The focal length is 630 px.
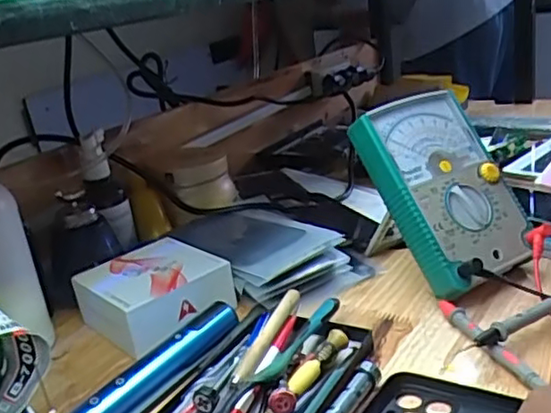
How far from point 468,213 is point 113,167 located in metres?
0.360

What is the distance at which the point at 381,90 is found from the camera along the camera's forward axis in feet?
3.816

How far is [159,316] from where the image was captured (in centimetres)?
50.2

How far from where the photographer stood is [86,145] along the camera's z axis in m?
0.631

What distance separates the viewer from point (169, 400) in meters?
0.427

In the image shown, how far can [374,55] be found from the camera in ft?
3.674

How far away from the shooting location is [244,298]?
54.3cm

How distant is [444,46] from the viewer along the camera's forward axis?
1720 millimetres

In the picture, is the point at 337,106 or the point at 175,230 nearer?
the point at 175,230

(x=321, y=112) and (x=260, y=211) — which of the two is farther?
(x=321, y=112)

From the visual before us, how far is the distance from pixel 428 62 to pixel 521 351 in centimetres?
149.1

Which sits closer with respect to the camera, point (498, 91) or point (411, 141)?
point (411, 141)

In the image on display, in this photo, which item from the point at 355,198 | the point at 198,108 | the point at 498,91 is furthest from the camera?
the point at 498,91

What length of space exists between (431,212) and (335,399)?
17.6cm

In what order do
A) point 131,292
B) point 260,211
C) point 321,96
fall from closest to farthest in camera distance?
point 131,292, point 260,211, point 321,96

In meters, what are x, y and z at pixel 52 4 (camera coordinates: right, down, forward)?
(-0.103, -0.093, 0.293)

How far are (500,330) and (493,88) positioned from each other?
1898 millimetres

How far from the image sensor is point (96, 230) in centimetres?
60.8

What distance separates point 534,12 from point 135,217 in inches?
58.10

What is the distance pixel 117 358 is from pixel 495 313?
302mm

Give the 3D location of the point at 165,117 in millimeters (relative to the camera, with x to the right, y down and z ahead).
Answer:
(-135, -109, 772)

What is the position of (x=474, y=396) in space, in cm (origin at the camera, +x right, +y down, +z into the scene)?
(12.4, 11.8, 38.6)

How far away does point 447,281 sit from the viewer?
48.5 centimetres
